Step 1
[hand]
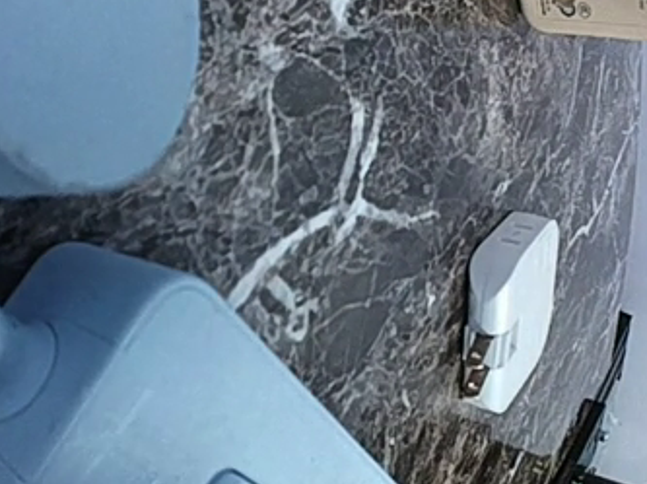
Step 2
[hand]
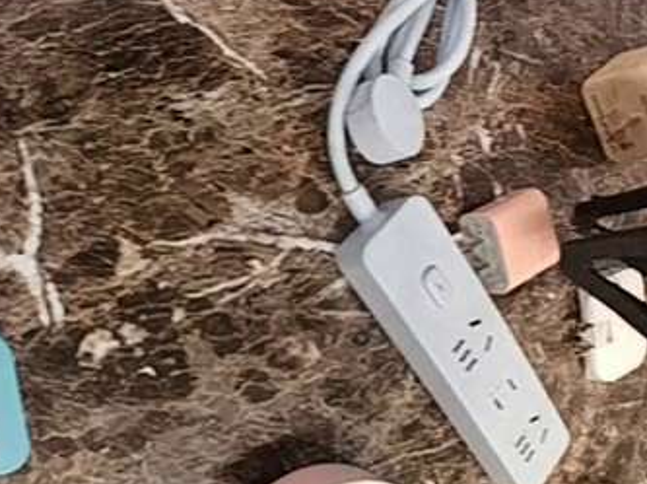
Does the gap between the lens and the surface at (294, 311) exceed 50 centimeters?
no
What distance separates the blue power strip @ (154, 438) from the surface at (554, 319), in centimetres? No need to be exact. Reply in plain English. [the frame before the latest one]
A straight line from the blue power strip @ (154, 438) to the surface at (554, 319) would be 30 centimeters long.
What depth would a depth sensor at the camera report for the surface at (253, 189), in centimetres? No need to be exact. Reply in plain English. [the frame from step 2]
The estimated depth of the surface at (253, 189) from the camera is 28 centimeters.
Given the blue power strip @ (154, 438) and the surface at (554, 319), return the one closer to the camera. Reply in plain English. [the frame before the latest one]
Between the surface at (554, 319) and the blue power strip @ (154, 438), the nearer to the camera turns out to be the blue power strip @ (154, 438).
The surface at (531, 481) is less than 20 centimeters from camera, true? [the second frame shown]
no
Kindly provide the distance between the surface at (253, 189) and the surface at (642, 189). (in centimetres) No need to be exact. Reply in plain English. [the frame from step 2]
Going straight from the surface at (253, 189) to the surface at (642, 189) covers 21 centimeters.
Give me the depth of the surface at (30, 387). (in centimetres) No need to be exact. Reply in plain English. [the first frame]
Measured from the camera, the surface at (30, 387) is 7 centimeters away.
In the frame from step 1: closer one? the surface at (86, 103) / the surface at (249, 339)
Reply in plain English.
Comparing the surface at (86, 103) with the surface at (249, 339), the nearer to the camera is the surface at (86, 103).
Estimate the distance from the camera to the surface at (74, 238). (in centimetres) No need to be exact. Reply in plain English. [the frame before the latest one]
From the lens, the surface at (74, 238) is about 9 centimeters away.
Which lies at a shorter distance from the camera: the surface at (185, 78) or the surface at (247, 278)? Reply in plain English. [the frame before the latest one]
Comparing the surface at (185, 78) with the surface at (247, 278), the nearer to the camera is the surface at (185, 78).
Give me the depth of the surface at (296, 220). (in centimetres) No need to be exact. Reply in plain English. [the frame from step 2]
Along the camera's viewing axis, the surface at (296, 220) is 29 centimeters out.
